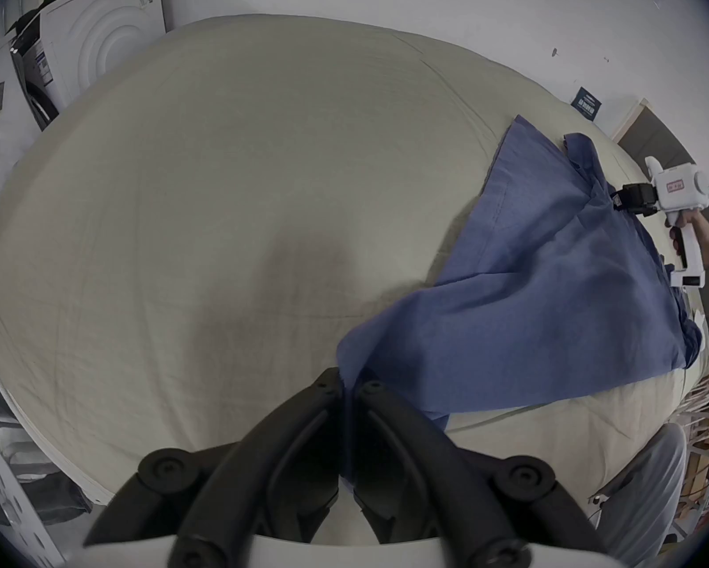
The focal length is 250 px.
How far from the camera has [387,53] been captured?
0.33 m

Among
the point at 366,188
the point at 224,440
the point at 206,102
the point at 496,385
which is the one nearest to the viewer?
the point at 224,440

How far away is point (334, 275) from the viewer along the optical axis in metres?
0.14

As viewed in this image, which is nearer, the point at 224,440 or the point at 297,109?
the point at 224,440

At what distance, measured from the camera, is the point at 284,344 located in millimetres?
124

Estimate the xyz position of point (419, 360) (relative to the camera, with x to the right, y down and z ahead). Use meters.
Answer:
(0.032, 0.038, 0.120)

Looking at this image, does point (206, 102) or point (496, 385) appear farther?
point (206, 102)

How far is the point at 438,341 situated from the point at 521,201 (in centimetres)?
16.4

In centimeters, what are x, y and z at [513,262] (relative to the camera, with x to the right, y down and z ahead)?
(11.4, -1.4, 15.7)

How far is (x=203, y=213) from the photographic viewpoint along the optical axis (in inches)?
5.71

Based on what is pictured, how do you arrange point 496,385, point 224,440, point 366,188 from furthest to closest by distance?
point 366,188
point 496,385
point 224,440

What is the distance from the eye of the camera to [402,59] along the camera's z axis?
0.32 meters

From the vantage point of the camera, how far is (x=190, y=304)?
4.84 inches

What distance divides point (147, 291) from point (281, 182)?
0.12 m

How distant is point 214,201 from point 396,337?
5.81 inches

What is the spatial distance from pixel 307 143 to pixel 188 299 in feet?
0.50

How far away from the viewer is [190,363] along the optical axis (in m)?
0.11

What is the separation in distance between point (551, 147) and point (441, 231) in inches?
11.90

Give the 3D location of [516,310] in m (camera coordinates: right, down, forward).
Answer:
(0.101, 0.018, 0.136)

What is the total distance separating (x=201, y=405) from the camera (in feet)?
0.34

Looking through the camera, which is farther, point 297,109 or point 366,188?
point 297,109

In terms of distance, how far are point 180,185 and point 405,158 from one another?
186mm

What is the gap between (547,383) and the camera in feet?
0.41
